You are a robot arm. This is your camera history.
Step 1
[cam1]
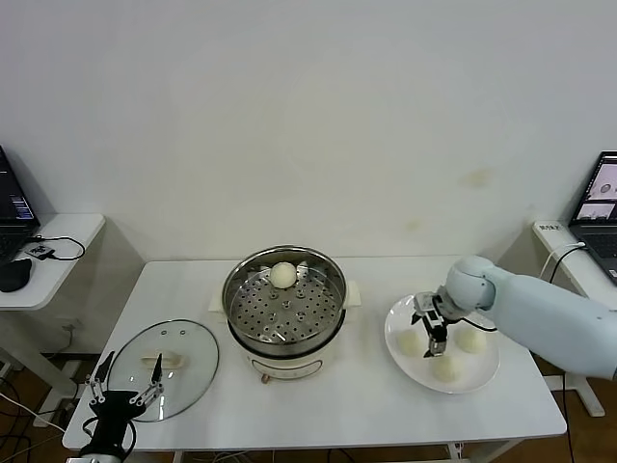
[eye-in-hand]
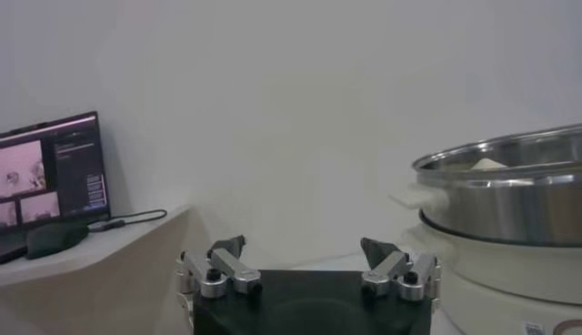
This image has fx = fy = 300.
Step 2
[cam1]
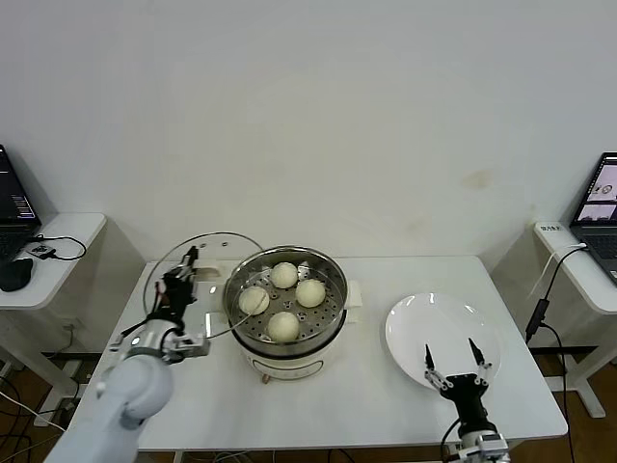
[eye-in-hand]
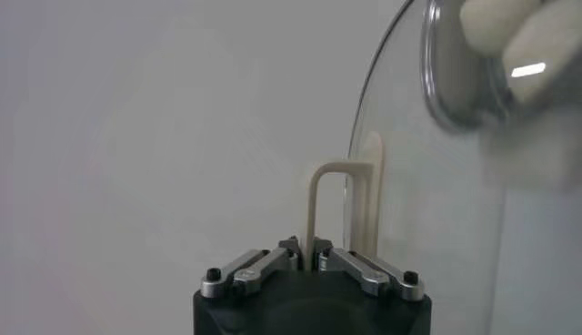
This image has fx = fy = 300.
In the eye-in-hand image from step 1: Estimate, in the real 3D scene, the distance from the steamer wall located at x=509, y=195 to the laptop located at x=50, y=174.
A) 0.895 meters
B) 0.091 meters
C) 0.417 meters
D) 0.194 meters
A)
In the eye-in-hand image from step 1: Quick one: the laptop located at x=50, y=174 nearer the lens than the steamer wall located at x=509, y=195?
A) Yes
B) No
B)
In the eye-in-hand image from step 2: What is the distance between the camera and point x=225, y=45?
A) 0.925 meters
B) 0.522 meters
B)
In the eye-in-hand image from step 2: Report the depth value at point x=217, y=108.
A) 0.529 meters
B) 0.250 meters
A)
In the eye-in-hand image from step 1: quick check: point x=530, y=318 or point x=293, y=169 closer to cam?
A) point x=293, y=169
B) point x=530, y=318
B)
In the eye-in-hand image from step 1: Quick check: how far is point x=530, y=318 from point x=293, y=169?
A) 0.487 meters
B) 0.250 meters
A)
